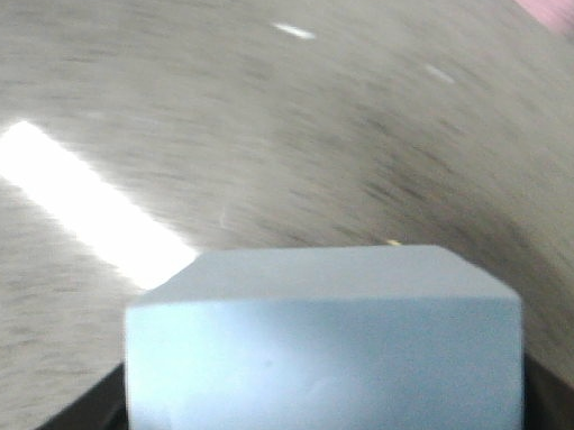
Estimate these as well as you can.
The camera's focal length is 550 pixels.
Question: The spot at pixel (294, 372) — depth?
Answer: 74 mm.

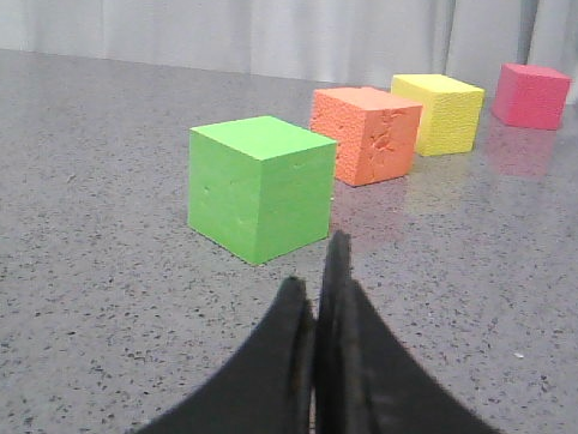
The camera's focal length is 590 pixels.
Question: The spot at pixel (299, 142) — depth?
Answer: 326 mm.

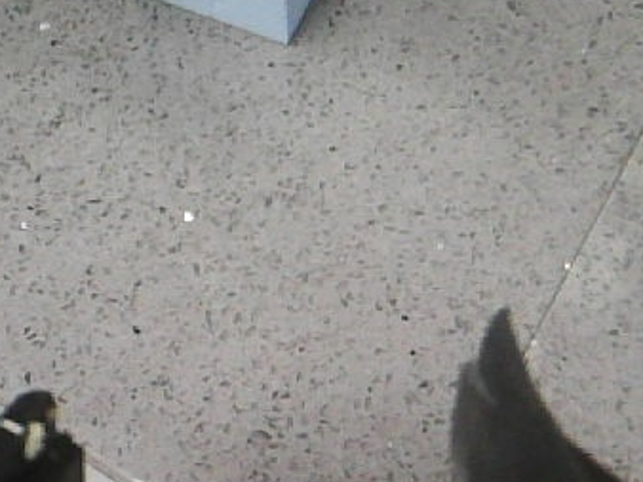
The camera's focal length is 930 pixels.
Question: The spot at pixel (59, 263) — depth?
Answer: 289 mm.

